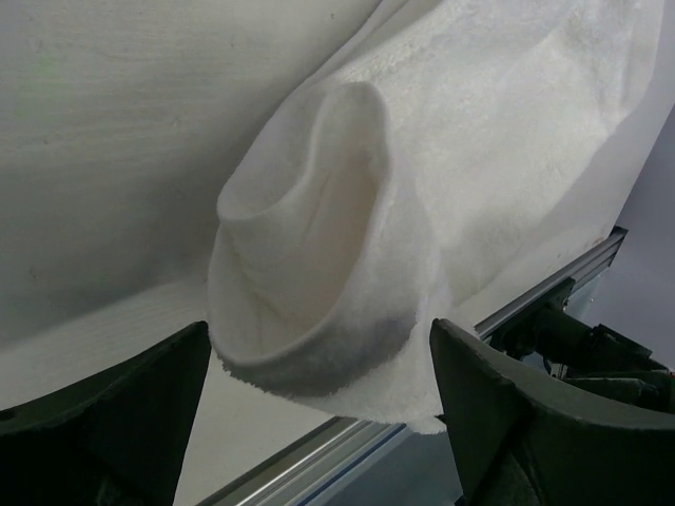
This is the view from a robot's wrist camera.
Lateral shift needed to align the end effector with the towel near 397,181?
A) right: 2.5 cm B) left: 2.5 cm
-> A
From this vantage point, how far off is the towel near 397,181?
A) 19.6 cm B) 8.7 cm C) 13.1 cm
-> C
